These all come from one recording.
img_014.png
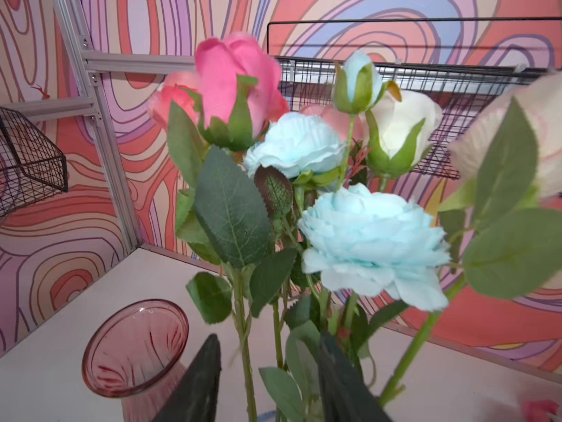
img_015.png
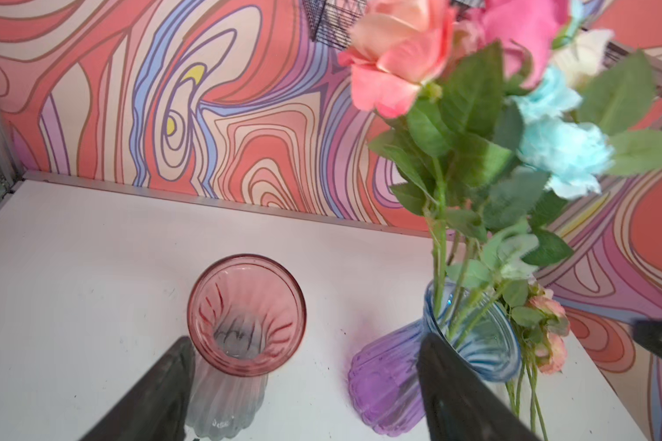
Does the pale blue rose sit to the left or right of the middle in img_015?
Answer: right
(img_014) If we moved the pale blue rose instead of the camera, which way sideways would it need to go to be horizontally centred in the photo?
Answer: left
